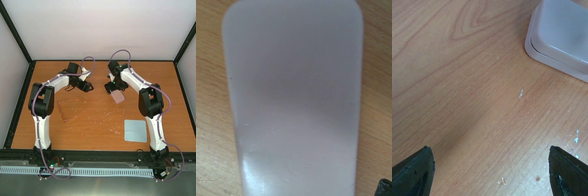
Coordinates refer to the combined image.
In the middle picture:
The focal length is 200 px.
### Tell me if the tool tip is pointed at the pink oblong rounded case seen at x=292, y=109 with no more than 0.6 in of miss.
No.

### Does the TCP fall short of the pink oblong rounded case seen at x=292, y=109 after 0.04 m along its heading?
No.

